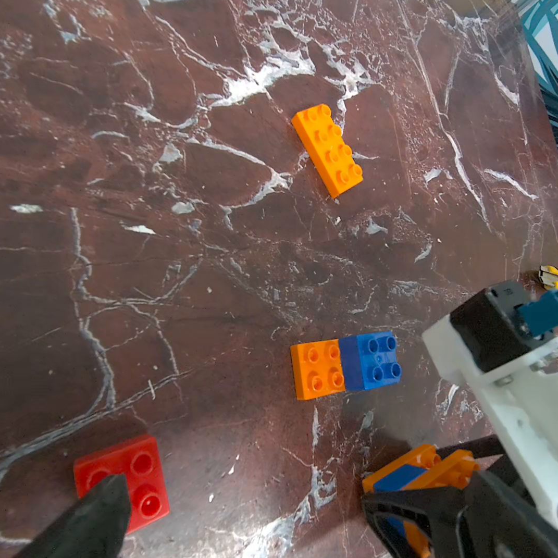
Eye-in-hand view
* **fingertip distance (the red square plastic brick @ <132, 459>):** 3.4 inches.
